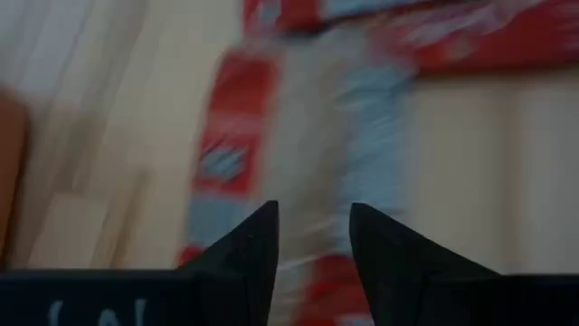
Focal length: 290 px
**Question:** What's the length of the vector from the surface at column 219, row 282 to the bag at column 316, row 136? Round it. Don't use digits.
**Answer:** Five inches

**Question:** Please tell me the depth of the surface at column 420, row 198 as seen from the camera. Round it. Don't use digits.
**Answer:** Six inches

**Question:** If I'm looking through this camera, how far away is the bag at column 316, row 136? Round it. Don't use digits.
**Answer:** Six inches

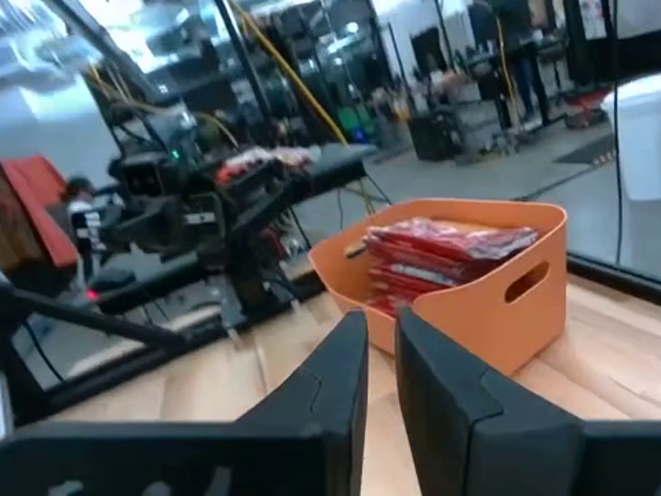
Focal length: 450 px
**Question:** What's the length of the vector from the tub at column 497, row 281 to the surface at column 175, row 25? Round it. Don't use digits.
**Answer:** One hundred sixty-seven inches

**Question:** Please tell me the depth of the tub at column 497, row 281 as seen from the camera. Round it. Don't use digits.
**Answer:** Fourteen inches

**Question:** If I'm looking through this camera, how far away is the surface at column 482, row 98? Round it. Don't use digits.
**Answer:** One hundred sixty-five inches

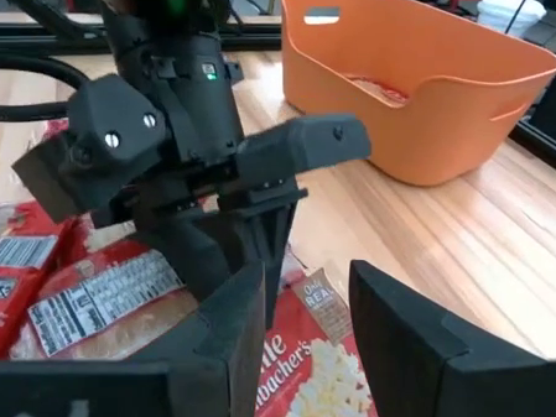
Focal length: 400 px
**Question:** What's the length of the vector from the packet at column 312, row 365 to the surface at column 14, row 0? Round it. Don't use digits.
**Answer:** Twenty-one inches

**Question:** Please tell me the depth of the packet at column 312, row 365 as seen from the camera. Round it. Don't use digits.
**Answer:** Nine inches

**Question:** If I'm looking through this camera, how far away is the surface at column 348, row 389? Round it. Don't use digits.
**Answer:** Nine inches

